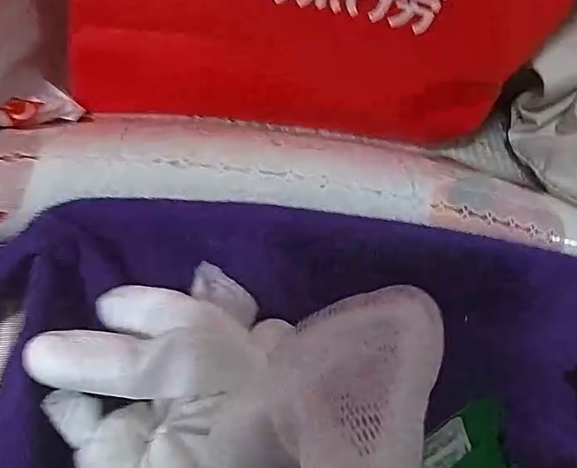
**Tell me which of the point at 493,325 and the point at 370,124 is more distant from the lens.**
the point at 370,124

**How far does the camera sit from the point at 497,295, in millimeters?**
~221 millimeters

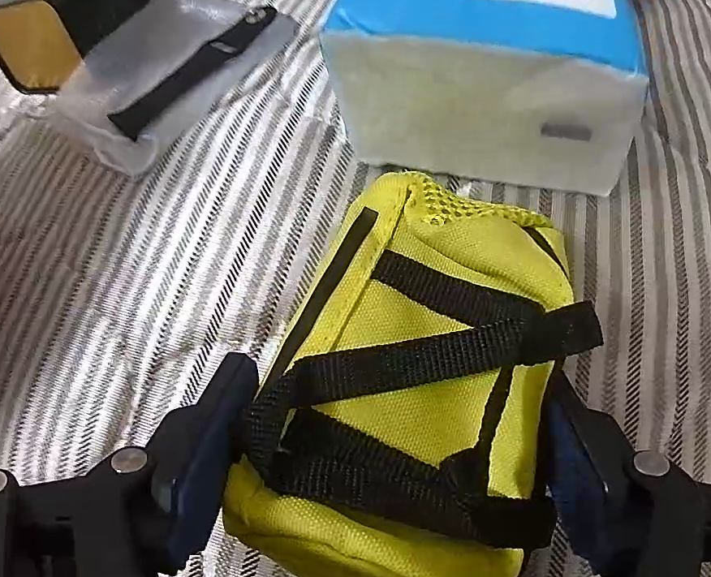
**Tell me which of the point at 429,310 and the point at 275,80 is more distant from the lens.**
the point at 275,80

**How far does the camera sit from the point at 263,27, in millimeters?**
~206 millimeters

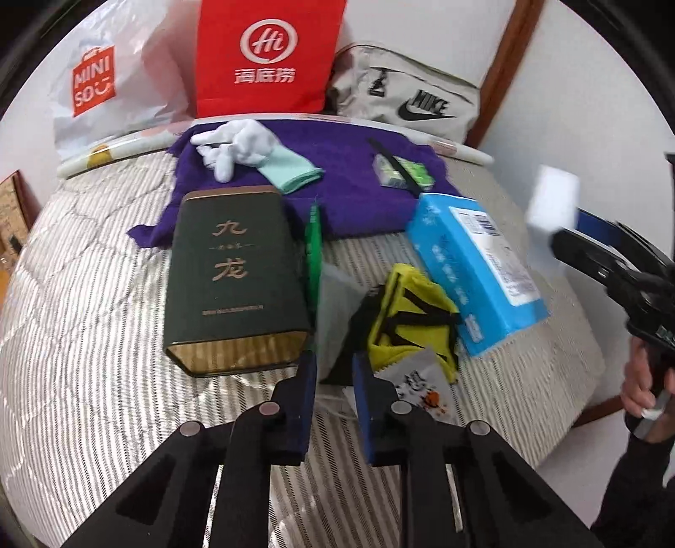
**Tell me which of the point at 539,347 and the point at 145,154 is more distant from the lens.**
the point at 145,154

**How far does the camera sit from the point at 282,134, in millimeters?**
~314 millimeters

